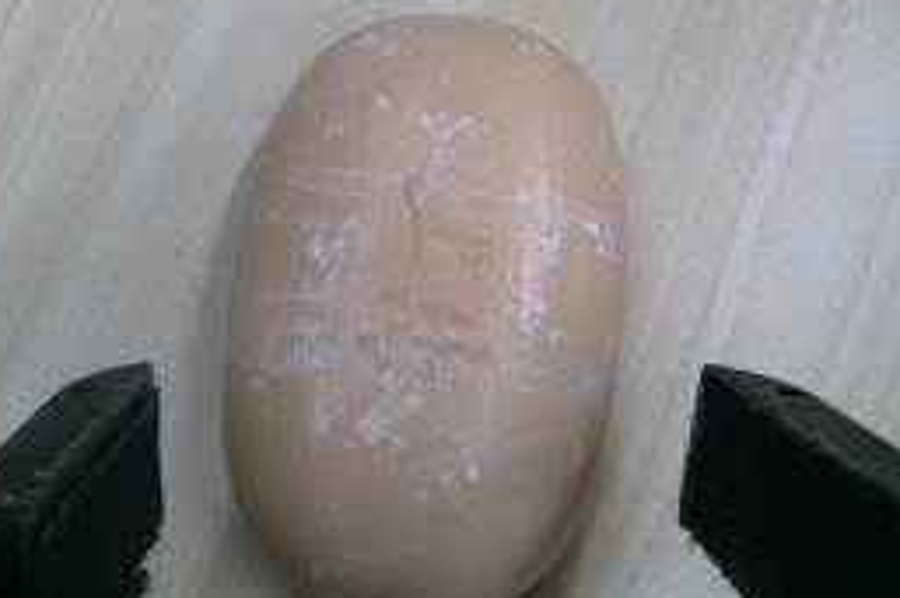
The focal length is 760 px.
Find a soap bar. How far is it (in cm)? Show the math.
Position in the image: (421, 302)
Edges: (231, 286), (619, 341)
Size in pixels = sqrt((619 - 231)^2 + (341 - 286)^2) = 392 px
Actual size ≈ 5.8 cm
Depth = focal length * actual size / size in pixels = 760 * 5.8 / 392 = 11.2 cm
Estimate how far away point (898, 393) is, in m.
0.13
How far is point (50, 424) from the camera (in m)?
0.08
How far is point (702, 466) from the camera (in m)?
0.09
